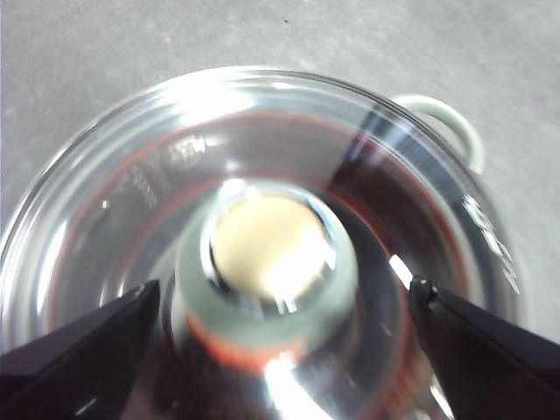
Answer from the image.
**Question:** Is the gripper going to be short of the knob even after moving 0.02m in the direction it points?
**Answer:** no

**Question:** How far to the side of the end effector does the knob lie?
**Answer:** left 0.006m

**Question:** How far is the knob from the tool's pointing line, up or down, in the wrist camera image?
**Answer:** up 0.007m

